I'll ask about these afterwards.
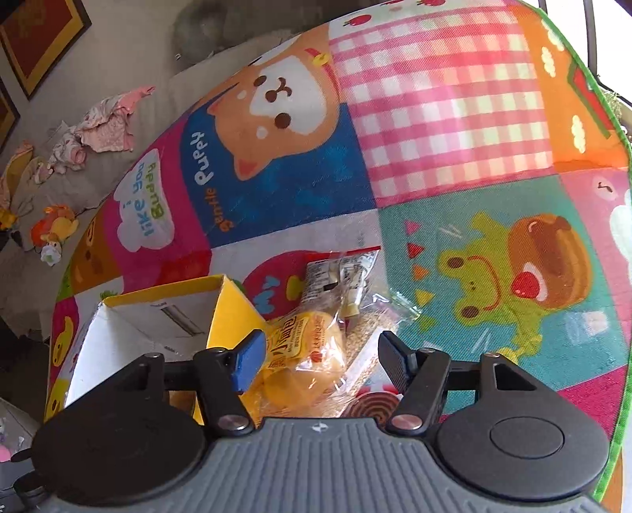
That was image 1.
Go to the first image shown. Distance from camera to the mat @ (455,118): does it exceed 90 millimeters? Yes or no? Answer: Yes
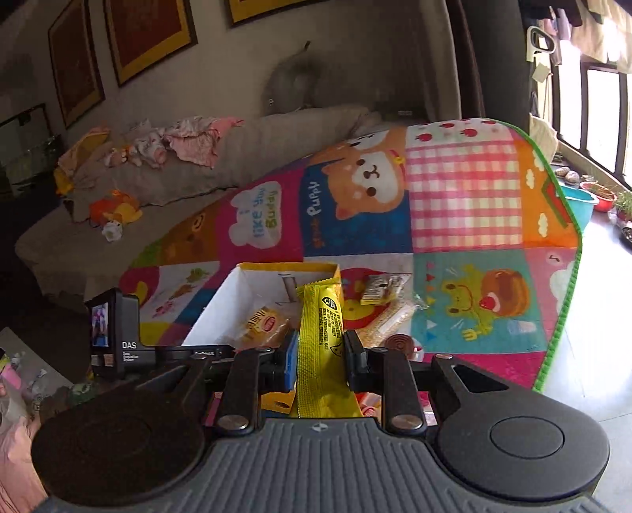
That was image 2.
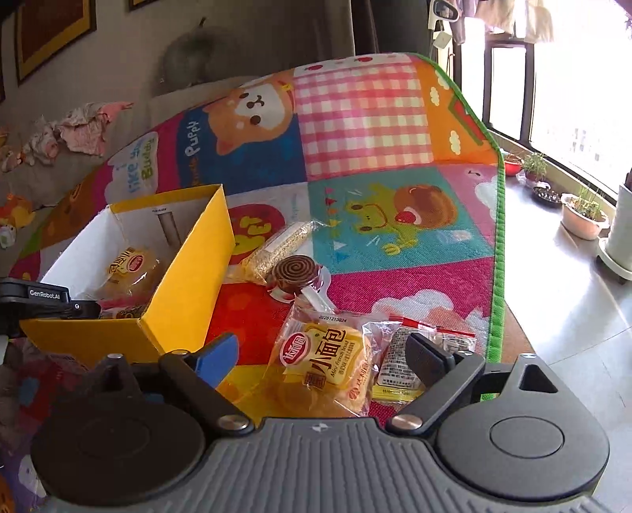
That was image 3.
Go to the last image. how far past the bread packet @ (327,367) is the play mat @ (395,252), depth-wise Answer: 140 millimeters
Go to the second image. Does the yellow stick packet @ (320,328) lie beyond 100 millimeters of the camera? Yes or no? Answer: Yes
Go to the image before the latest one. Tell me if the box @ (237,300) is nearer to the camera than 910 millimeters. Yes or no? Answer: Yes
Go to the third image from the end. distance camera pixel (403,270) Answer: 242 millimeters
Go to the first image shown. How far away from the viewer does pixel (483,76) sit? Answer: 199 millimeters
